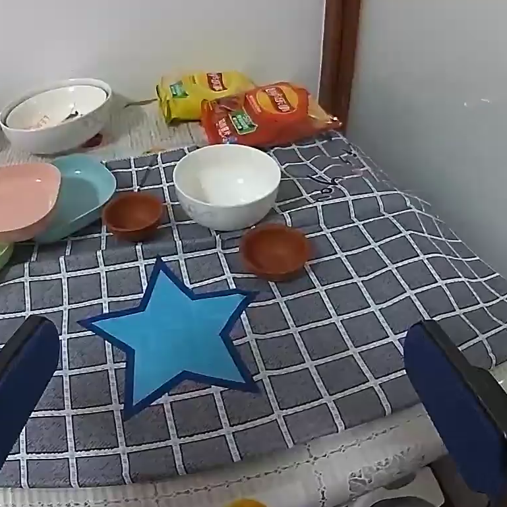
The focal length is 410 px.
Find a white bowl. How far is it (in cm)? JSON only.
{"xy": [225, 185], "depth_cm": 50.0}
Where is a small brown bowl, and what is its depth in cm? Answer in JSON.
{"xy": [277, 250], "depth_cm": 42.9}
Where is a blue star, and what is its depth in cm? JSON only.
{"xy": [175, 337], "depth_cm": 35.6}
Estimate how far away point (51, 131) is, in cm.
54.1
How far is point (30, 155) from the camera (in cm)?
60.6
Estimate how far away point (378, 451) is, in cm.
26.8
